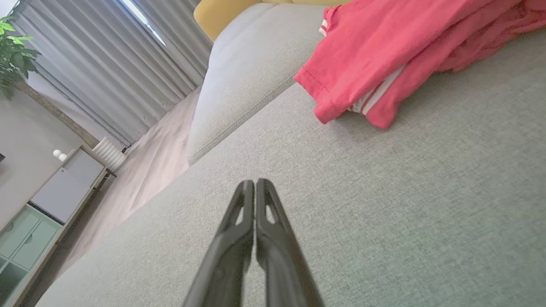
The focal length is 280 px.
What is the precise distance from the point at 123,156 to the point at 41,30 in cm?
177.7

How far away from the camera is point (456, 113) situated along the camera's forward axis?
0.202m

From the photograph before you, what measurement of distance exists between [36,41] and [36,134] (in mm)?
1285

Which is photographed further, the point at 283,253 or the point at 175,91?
the point at 175,91

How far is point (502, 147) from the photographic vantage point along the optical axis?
0.551 ft

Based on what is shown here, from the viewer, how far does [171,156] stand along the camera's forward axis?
2069mm

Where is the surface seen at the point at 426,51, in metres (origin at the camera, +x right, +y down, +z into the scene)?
(0.111, -0.074, 0.215)

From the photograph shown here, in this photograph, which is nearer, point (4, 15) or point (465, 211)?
point (465, 211)

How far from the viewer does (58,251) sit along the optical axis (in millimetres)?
2202

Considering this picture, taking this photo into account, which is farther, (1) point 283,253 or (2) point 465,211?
(2) point 465,211

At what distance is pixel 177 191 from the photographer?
411 mm

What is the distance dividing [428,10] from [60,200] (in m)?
2.796

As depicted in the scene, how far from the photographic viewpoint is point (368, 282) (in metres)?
0.160

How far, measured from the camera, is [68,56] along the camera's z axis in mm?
3306

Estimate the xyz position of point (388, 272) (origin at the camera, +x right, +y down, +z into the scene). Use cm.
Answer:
(6.4, 6.6, 15.8)

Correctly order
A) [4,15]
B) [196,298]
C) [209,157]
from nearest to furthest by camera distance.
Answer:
[196,298], [209,157], [4,15]

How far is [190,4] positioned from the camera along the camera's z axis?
3264 mm

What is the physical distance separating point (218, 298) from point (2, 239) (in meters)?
2.448

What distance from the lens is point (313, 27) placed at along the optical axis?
2.229 feet

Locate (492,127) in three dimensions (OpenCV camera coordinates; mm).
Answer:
(134, -16, 180)

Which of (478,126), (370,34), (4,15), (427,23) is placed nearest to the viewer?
(478,126)

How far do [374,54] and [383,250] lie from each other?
0.554ft

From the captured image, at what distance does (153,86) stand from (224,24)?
155.0cm
